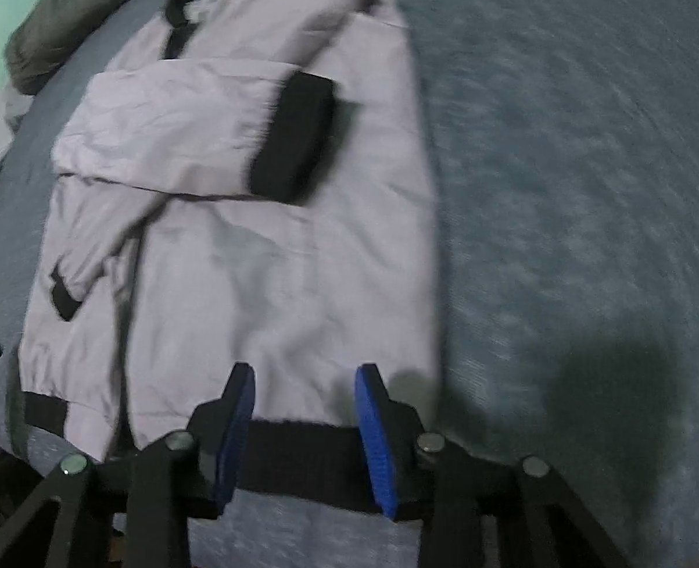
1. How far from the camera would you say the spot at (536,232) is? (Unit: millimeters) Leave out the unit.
168
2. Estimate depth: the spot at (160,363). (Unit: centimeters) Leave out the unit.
20.1
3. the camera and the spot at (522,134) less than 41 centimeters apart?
yes
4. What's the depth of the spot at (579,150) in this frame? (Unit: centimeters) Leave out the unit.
15.8
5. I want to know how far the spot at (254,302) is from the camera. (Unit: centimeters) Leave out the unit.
18.7
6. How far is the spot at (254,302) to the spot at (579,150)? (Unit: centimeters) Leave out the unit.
20.0
